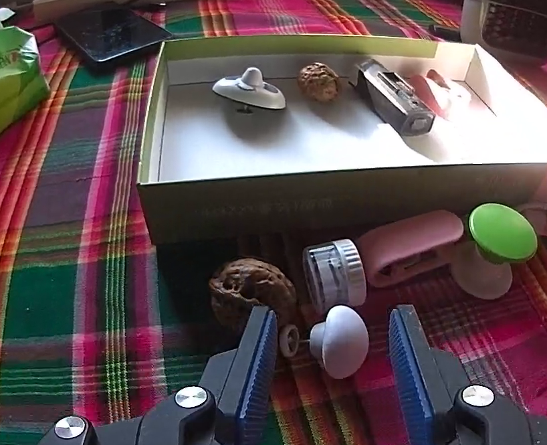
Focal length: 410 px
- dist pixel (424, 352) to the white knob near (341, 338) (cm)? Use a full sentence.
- The Euclidean distance from pixel (424, 352) to the white knob near (341, 338) measures 4.5 cm.
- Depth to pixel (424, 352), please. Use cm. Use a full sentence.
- The z-distance from the camera to pixel (424, 352) is 9.0 cm.
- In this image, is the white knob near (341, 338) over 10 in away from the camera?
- no
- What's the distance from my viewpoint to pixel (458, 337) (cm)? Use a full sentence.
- Pixel (458, 337) lies at roughly 15.6 cm from the camera.
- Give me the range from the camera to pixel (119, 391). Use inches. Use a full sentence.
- The range from the camera to pixel (119, 391) is 5.5 in.
